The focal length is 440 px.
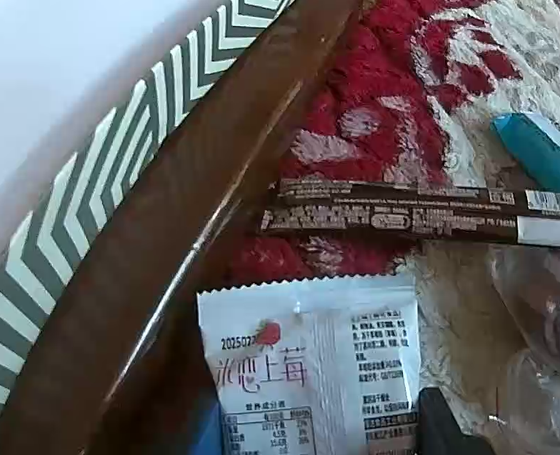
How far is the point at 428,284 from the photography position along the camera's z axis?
0.154 m

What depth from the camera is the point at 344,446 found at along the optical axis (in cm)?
9.9

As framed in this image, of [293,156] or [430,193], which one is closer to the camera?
[430,193]

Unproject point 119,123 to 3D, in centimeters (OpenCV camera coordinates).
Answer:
(-4.6, -3.0, 11.8)

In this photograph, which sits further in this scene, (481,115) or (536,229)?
(481,115)

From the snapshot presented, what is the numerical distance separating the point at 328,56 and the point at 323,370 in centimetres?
16.4

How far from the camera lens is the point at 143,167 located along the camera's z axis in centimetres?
14.6

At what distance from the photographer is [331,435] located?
0.100 meters

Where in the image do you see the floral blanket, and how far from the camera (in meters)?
(538,28), 0.287 meters

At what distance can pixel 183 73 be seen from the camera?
5.59 inches

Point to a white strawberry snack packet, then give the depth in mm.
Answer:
(318, 408), 103 mm

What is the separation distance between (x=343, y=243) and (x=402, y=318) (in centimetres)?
5.3

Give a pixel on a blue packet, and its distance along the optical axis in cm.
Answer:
(546, 158), 17.4 cm

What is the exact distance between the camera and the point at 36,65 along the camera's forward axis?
178mm

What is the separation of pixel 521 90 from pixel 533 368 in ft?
0.587

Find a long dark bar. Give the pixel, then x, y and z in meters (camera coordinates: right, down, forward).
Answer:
[438,215], at (0.056, -0.005, 0.149)

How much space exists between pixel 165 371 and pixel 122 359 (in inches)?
0.70

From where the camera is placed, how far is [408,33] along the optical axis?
251 millimetres

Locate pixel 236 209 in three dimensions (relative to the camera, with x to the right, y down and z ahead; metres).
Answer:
(-0.016, -0.007, 0.161)

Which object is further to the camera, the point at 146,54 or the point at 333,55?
the point at 333,55

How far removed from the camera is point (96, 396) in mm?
113
